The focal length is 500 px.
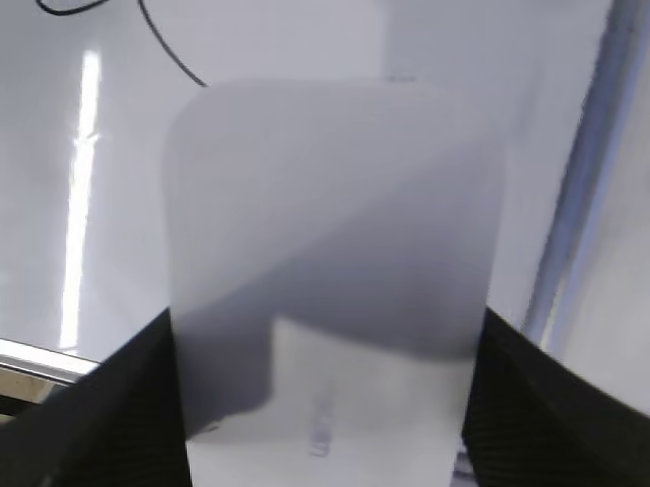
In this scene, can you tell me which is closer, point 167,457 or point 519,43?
point 167,457

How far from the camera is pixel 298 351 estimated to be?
10.0 cm

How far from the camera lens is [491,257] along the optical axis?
25.3 centimetres

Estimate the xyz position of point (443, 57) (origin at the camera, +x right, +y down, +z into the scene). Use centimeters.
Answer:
(5.4, -7.8, 23.3)

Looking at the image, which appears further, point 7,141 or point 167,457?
point 7,141

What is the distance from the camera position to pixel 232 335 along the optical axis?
99 mm

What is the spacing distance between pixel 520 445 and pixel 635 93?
0.704 feet

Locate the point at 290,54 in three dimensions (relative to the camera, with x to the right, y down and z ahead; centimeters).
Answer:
(-1.8, -8.3, 24.3)

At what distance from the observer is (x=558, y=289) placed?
25.5 centimetres

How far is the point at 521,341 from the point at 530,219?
0.163 m

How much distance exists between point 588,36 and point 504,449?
19.9 cm

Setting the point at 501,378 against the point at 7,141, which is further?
the point at 7,141

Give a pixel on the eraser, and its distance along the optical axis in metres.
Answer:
[335,245], 0.094 metres

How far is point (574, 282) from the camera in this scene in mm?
264

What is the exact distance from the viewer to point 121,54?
255 millimetres

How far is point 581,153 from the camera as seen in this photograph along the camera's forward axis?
23.5 cm

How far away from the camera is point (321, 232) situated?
0.093 meters

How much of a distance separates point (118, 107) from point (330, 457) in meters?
0.221
